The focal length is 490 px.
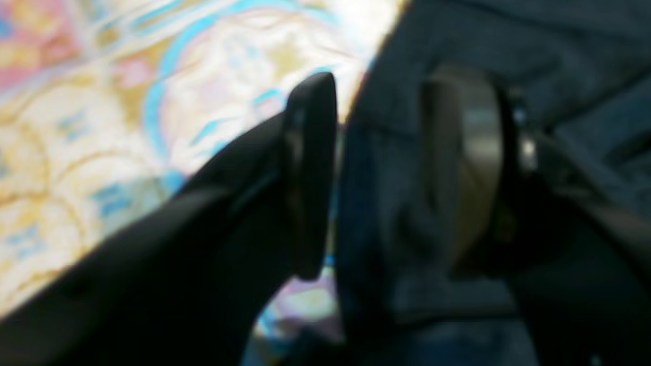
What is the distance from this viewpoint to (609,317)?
64mm

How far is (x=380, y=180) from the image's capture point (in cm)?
17.9

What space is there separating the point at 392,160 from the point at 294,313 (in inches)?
2.52

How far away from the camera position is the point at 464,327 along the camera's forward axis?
176 mm

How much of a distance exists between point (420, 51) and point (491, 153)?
0.12m

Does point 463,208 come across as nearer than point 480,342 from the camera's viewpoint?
Yes

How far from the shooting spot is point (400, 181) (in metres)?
0.18

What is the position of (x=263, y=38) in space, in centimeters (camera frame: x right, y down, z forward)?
(-2.3, -5.6, 19.1)

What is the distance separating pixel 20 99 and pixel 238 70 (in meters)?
0.07

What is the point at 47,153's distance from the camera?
0.610 ft

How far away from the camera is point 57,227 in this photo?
0.609 ft

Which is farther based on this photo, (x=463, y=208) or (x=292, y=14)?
(x=292, y=14)

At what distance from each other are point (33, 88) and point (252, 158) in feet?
0.44

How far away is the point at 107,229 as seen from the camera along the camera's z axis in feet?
0.61

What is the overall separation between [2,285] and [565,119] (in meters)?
0.21

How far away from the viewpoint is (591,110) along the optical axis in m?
0.18

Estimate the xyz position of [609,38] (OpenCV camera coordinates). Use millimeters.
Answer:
(117, -59, 180)

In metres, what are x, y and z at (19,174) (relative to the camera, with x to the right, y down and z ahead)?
(-0.103, -0.004, 0.185)

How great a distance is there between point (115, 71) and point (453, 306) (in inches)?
5.89

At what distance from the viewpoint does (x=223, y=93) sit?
18.9 centimetres

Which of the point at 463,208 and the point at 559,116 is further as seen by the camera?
the point at 559,116
